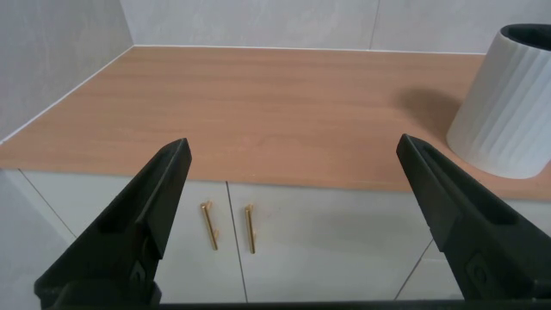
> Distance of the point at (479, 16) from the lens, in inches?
about 32 inches
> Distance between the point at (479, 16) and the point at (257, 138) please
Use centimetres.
about 78 centimetres
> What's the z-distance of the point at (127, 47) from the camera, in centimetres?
about 89 centimetres
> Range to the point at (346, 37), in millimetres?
about 874 millimetres
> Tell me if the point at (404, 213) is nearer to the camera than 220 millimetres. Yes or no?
no
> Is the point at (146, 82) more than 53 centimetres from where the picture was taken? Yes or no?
yes
